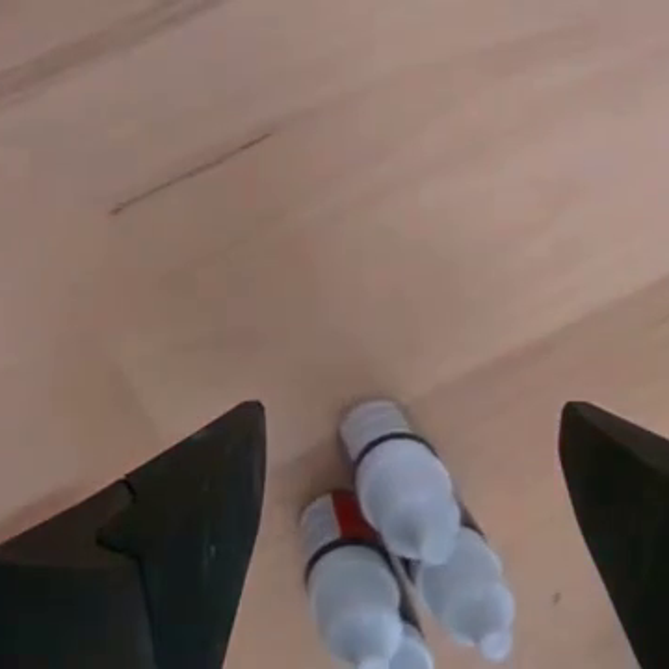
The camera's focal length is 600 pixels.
- range to the white cylinder @ (352, 578) from gripper tips (inches): 1.1
- wrist image vertical delta from the gripper's centerline to the tiny white-topped bottle @ (402, 474) (inches; use signs: + is down): 0.2
- the tiny white-topped bottle @ (402, 474) depth estimate (inches): 4.2
